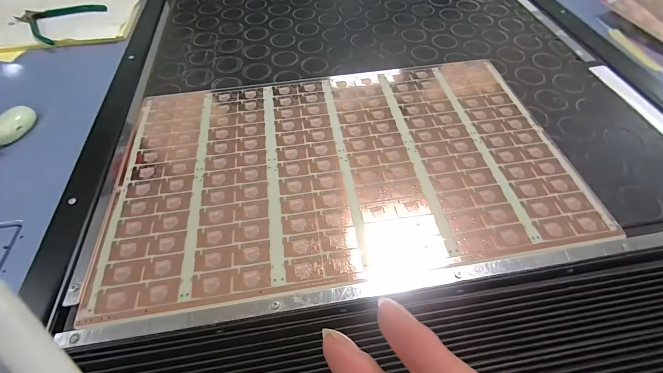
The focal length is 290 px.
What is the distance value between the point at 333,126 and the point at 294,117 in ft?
0.180

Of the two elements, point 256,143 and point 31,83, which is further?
point 31,83

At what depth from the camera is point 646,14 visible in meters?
0.466

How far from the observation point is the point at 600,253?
0.890 ft

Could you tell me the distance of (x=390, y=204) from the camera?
308 millimetres

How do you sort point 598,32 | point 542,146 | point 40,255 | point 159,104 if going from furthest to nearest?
point 598,32 > point 159,104 > point 542,146 > point 40,255

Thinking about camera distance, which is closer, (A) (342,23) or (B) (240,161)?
(B) (240,161)

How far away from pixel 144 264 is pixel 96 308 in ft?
0.158

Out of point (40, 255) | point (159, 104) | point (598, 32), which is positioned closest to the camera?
point (40, 255)

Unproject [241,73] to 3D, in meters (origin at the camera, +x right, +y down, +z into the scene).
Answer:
(-0.140, -0.175, 0.443)

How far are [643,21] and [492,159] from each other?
413 mm

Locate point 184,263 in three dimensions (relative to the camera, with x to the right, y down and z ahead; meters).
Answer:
(-0.142, 0.074, 0.275)

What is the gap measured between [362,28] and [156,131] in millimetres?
374

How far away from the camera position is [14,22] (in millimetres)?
513

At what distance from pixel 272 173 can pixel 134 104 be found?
239mm

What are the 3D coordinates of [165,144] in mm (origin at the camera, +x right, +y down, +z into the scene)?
(-209, -52, 360)

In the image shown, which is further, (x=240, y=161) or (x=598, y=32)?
(x=598, y=32)

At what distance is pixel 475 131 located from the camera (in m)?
0.363

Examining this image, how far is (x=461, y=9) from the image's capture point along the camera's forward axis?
1.751ft

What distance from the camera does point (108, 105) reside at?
40.3 cm

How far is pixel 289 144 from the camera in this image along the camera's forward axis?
0.358 metres

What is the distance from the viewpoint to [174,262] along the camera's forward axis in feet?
0.908

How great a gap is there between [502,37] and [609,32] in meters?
0.179
